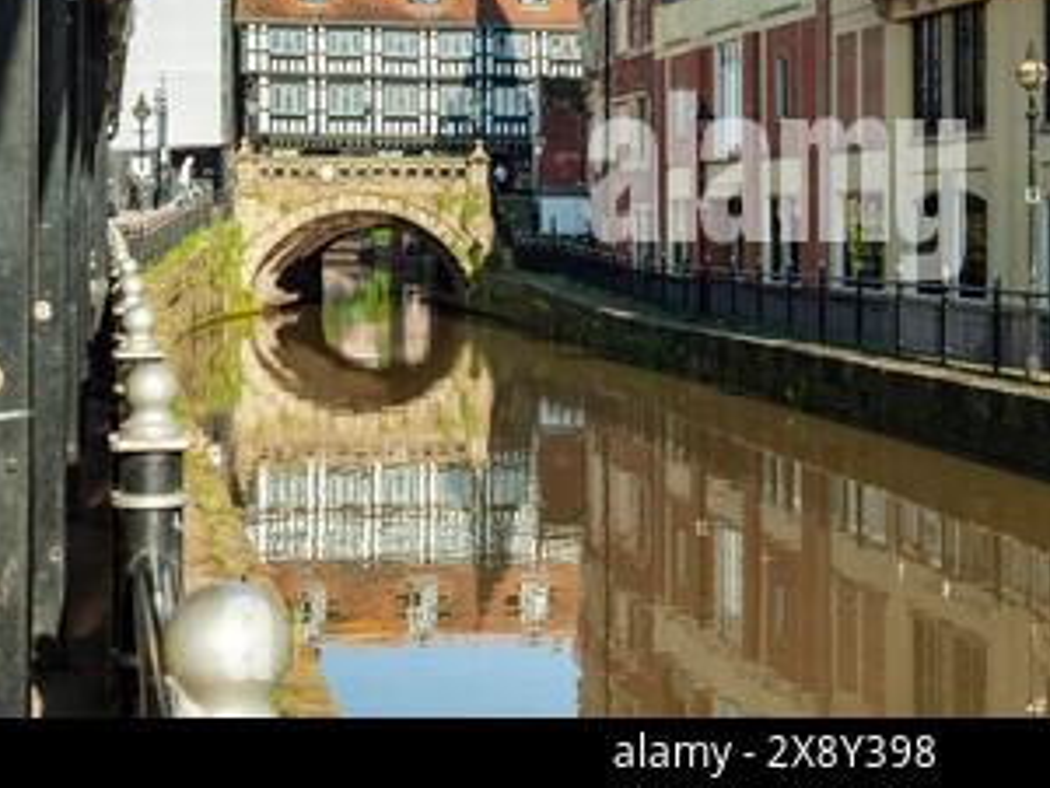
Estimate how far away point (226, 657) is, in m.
3.345
